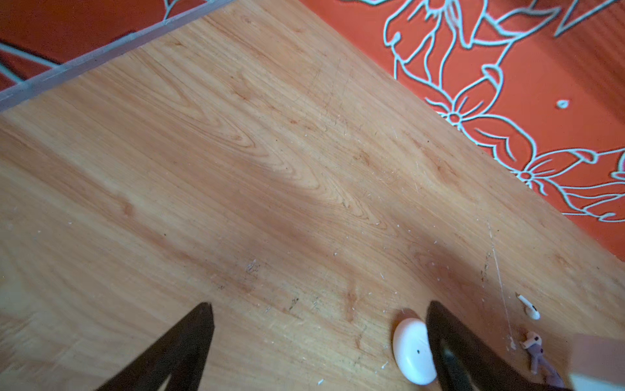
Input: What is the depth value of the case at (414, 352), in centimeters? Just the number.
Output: 20
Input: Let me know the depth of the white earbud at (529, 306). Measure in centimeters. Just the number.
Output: 32
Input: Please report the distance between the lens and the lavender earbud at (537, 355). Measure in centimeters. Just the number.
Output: 28
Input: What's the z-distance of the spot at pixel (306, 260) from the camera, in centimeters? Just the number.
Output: 22
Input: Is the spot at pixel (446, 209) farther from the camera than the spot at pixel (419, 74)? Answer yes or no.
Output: no
